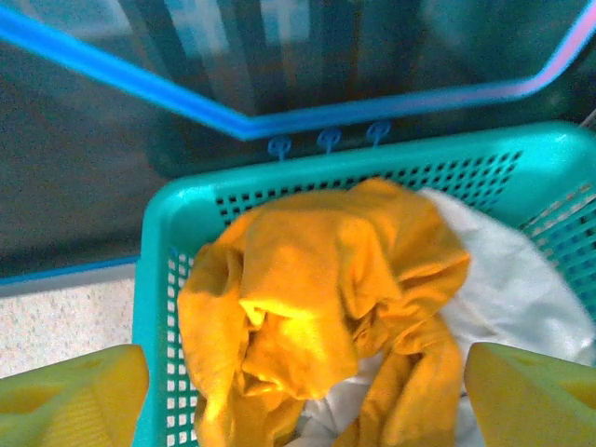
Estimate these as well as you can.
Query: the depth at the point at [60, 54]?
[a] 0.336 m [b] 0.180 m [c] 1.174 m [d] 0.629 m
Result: [b]
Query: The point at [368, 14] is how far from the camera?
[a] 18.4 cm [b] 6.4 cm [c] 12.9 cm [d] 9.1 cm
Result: [a]
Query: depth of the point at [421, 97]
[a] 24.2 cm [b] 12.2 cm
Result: [a]
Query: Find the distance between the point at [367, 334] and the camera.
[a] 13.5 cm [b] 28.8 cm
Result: [b]
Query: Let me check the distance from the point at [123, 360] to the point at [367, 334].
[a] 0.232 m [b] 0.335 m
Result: [a]
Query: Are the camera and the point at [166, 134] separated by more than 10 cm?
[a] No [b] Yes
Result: [b]
